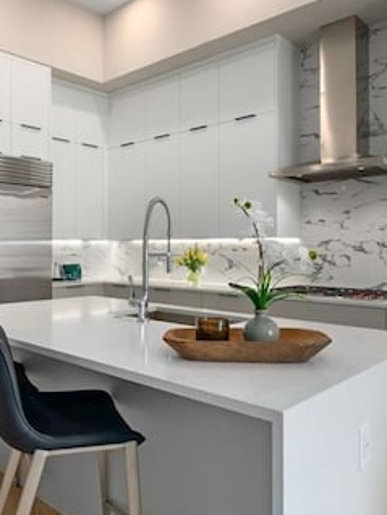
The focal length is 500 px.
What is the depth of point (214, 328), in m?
1.673
